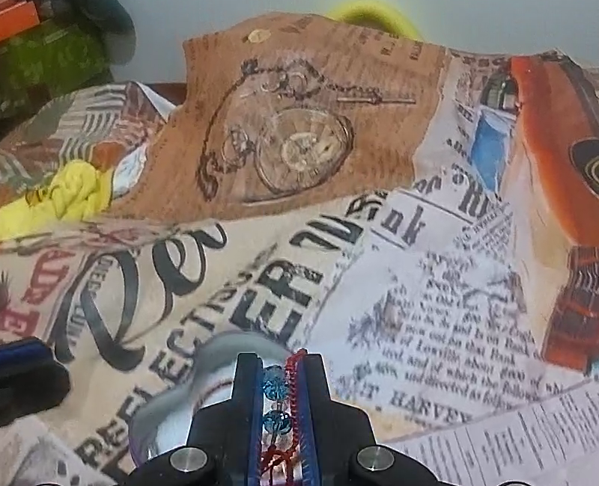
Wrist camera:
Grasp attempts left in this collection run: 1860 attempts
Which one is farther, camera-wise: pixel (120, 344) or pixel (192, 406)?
Pixel (120, 344)
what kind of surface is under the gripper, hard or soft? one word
Soft
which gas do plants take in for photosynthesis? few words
Carbon dioxide
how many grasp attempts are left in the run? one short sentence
There are 1860 grasp attempts left in the run.
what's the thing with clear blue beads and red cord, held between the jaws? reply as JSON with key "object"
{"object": "beaded bracelet or string"}
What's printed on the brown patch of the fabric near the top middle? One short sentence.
It shows a pocket watch with a chain.
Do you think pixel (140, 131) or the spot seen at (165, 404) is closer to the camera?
The spot seen at (165, 404)
